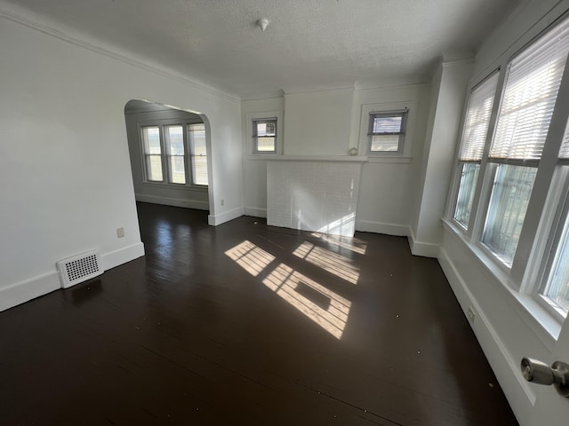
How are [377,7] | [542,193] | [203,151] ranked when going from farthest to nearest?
[203,151]
[377,7]
[542,193]

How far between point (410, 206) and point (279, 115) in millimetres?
2929

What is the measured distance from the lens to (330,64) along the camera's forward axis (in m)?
3.02

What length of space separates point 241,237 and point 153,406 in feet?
8.87

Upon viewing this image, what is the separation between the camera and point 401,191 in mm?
3945

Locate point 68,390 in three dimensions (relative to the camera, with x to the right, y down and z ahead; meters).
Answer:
(-1.27, 1.04, 1.35)

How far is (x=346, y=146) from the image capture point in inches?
157

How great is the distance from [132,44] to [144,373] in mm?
3120

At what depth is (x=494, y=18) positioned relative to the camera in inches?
77.0

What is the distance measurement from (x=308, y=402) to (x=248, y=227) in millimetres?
3306

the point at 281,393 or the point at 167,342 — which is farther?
the point at 167,342

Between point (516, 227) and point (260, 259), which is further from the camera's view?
point (260, 259)

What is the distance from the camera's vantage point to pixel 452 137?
282 cm

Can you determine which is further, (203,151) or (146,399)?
(203,151)

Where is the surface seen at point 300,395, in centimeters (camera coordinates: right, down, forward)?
(10, 106, 134)

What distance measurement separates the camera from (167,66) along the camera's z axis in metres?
3.07

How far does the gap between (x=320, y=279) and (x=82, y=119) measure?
3.03 meters

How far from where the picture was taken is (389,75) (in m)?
3.41

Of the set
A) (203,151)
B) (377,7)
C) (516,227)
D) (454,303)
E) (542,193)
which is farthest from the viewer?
(203,151)

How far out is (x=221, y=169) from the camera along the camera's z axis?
176 inches

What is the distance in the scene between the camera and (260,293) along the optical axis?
233 cm

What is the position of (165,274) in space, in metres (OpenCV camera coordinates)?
(-1.38, 0.72, 2.67)

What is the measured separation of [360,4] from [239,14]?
993 millimetres
